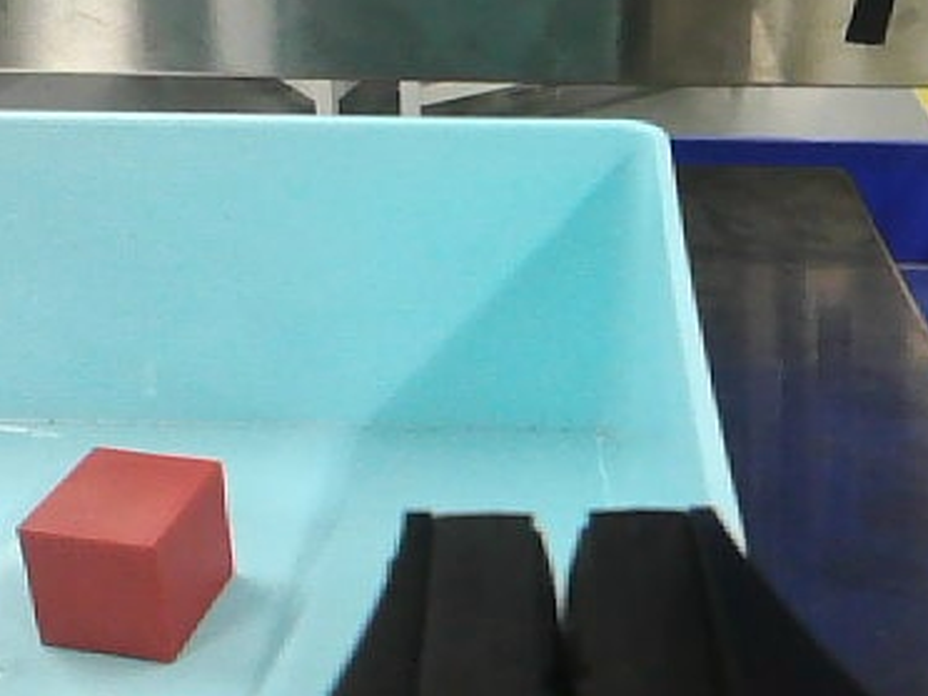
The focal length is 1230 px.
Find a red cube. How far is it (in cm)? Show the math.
Pixel: (125, 542)
Edge pixels: (22, 541), (230, 565)
Span in pixels = √((230 - 22)² + (565 - 541)²) = 209 px
Physical span ≈ 5.0 cm
Depth = focal length × physical span / span in pixels = 1230 × 5.0 / 209 = 29.4 cm
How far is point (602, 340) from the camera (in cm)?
36.8
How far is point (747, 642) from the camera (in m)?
0.09
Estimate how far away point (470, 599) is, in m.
0.10
